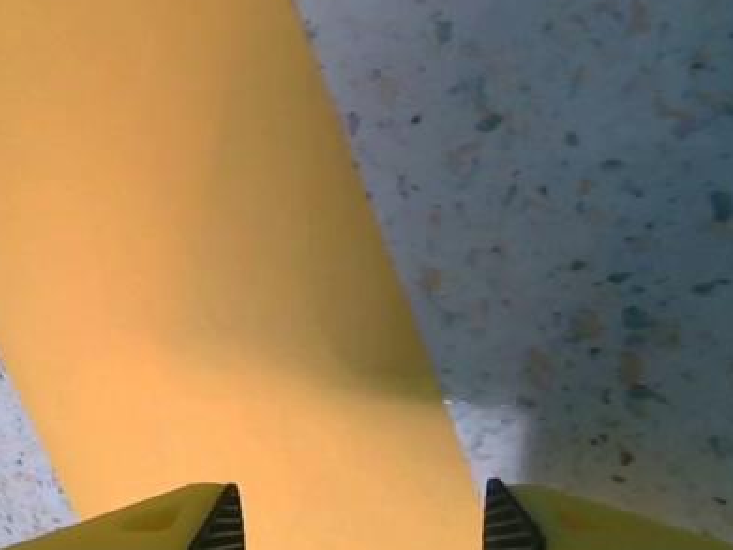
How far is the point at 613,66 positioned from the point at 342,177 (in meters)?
0.037

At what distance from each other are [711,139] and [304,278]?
57mm

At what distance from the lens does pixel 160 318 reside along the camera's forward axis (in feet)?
0.415

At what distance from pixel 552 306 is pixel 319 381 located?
0.040 metres

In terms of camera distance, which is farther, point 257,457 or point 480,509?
point 257,457

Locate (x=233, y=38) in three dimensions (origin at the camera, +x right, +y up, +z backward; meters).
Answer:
(-0.018, 0.032, -0.099)

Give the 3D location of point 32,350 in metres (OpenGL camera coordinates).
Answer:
(-0.069, -0.016, -0.151)

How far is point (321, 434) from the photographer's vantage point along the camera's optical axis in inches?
4.58

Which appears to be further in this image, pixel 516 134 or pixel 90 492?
pixel 90 492

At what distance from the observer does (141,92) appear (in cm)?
11.1

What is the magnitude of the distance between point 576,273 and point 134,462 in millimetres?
100

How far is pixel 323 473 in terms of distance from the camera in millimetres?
119

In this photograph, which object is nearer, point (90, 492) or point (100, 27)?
point (100, 27)

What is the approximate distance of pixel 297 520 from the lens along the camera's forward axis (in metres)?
0.126

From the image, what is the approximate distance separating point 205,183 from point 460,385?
0.048 meters

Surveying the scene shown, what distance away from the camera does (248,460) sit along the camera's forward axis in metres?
0.128

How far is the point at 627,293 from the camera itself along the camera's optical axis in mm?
84

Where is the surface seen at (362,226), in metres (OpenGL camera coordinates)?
(-0.001, 0.007, -0.099)

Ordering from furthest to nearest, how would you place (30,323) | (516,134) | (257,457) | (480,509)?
(30,323) → (257,457) → (480,509) → (516,134)

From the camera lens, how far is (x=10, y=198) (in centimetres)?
13.7

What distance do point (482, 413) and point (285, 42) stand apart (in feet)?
0.183

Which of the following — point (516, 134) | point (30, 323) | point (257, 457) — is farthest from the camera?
point (30, 323)

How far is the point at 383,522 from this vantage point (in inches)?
4.58
